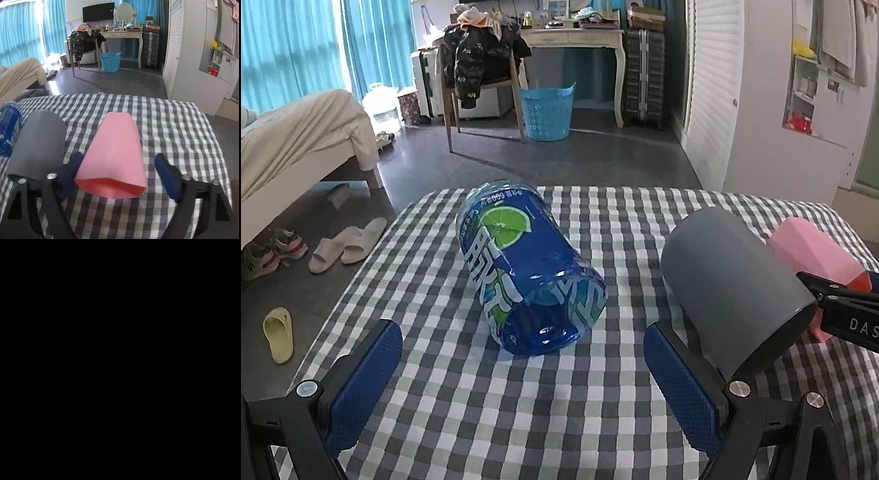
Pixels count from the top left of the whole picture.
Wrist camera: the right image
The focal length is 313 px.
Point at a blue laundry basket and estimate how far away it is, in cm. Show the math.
Pixel: (546, 113)
Opposite edges: (523, 116), (572, 112)
Size in pixels = sqrt((572 - 523)^2 + (116 - 112)^2) = 49 px
True size ≈ 30.6 cm
Depth = focal length * true size / size in pixels = 313 * 30.6 / 49 = 195.5 cm
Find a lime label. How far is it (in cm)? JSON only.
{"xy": [528, 275], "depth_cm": 15.4}
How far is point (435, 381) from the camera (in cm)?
17.1
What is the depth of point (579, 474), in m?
0.122
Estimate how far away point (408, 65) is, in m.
2.707
